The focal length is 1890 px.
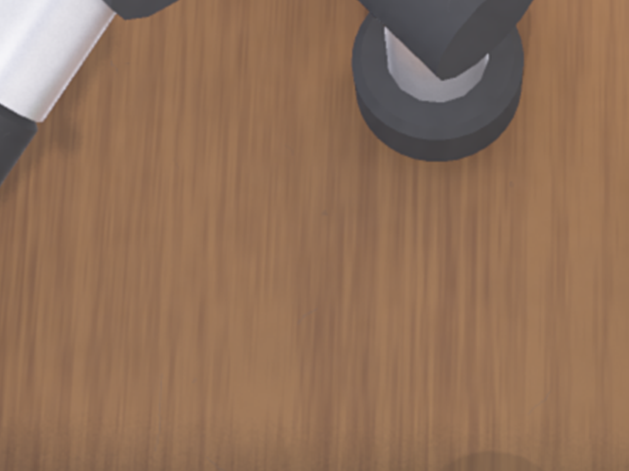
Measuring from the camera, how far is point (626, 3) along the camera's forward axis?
0.802 m

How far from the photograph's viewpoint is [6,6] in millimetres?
543

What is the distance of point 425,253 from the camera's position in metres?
0.776

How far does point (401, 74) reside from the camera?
745mm

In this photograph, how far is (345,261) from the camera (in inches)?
30.62

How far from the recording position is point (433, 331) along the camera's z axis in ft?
2.514
